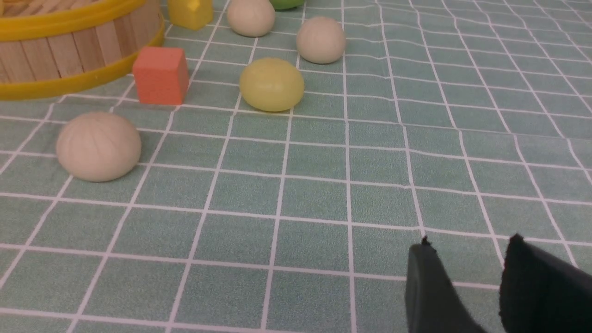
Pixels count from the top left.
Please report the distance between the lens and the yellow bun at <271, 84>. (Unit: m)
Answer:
0.352
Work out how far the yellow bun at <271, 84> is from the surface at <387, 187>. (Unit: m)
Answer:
0.130
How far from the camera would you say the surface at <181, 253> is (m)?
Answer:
0.263
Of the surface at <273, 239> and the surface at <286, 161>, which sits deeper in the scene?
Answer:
surface at <286, 161>
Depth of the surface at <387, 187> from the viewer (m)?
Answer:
0.313
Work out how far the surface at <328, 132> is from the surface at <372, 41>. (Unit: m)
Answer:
0.180
